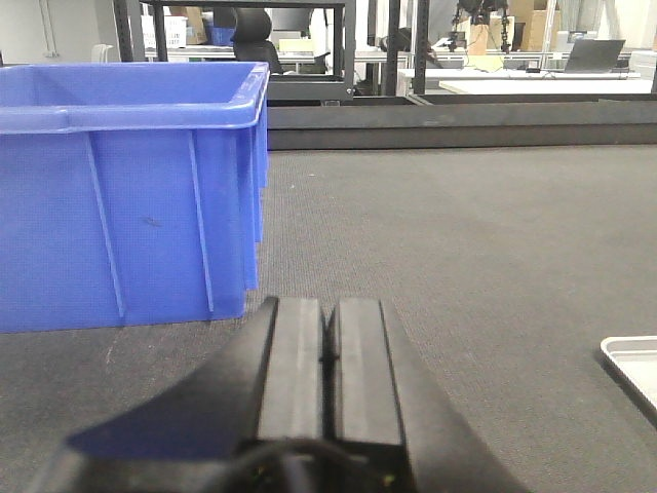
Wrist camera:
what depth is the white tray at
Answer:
Somewhere near 357 mm.
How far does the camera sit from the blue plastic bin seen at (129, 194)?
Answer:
348 mm.
